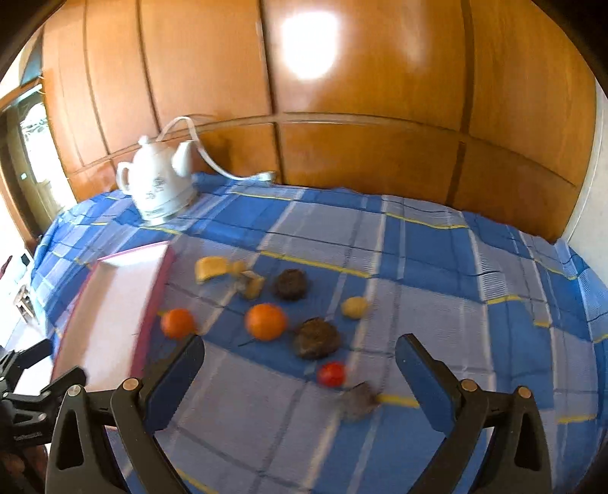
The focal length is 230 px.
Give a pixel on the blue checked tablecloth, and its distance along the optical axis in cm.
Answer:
(437, 266), 30.1 cm

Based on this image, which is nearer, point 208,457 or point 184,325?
point 208,457

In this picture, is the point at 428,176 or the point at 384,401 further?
the point at 428,176

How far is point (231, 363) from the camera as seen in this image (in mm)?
226

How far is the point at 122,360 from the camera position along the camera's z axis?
0.715ft

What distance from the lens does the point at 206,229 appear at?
1.310 ft

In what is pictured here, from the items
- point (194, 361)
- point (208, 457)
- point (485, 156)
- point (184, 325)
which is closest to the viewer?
point (194, 361)

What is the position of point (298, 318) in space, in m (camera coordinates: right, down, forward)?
(-0.001, 0.061, 0.267)

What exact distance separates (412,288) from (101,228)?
27.98 inches

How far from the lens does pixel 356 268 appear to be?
0.313 meters

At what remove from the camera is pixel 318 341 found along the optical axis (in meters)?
0.218

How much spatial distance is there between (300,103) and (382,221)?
11.20 inches

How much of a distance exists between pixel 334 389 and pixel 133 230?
0.528 metres

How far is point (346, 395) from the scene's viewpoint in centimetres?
17.0

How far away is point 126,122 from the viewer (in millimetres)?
505

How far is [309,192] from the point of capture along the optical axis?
47.0 centimetres

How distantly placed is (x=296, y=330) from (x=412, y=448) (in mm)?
172

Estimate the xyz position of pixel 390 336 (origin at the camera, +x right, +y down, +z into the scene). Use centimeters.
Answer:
(10.1, 7.8, 23.6)
